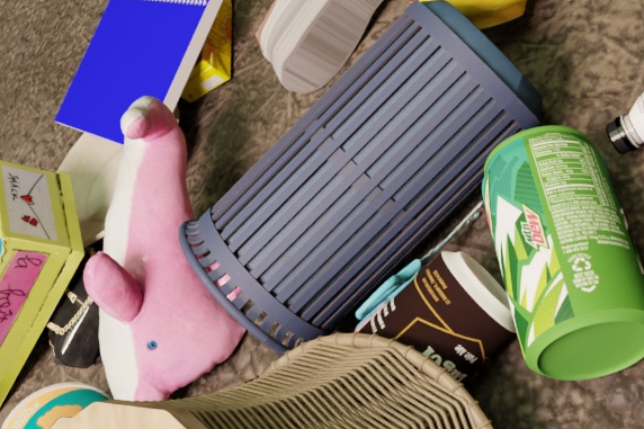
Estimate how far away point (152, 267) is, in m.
0.779
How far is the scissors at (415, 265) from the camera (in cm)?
71.0
